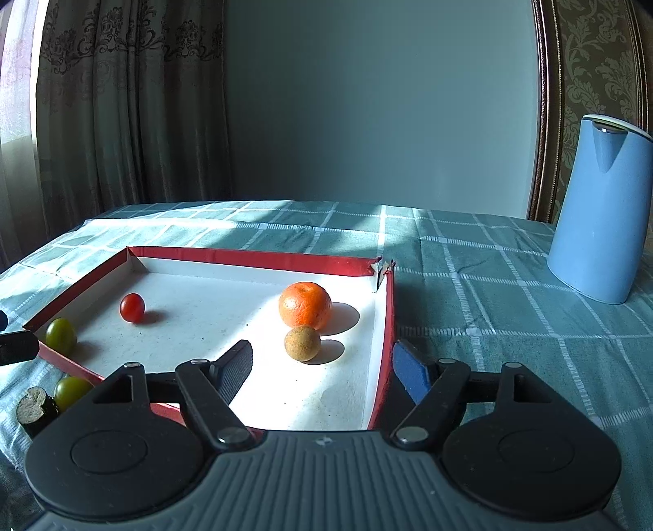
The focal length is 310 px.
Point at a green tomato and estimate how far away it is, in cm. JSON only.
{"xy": [66, 343], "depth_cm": 19.4}
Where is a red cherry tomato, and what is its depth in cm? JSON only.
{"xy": [132, 306], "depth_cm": 24.6}
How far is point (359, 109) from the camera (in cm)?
97.1
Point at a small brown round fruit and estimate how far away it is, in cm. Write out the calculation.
Location: (302, 343)
Edges: (290, 330), (315, 355)
Size in pixels = sqrt((315 - 290)**2 + (355 - 330)**2) = 35 px
Physical size ~ 2.6 cm
Distance = focal length * physical size / size in pixels = 310 * 2.6 / 35 = 23.0 cm
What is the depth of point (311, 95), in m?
1.017
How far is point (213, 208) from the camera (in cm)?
58.6
